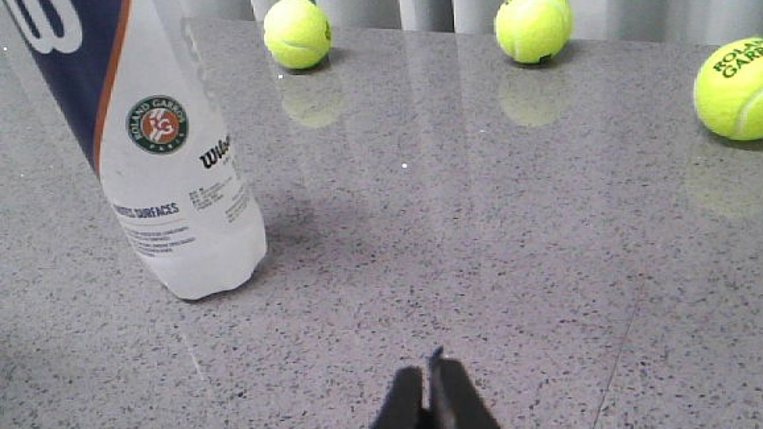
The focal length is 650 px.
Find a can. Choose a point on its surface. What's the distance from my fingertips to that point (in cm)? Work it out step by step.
Where the fingertips would meet: pixel (434, 412), depth: about 11.7 cm
Can: pixel (151, 156), depth: about 32.1 cm
Ahead = object depth - fingertip depth = 32.1 - 11.7 = 20.4 cm
Right of the fingertips: about -13.4 cm
Down from the fingertips: about -7.0 cm
Straight-line distance = sqrt(ahead^2 + right^2 + down^2) = sqrt(20.4^2 + (-13.4)^2 + (-7.0)^2) = 25.4 cm
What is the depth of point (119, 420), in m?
0.322
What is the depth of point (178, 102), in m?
0.316
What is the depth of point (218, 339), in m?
0.359
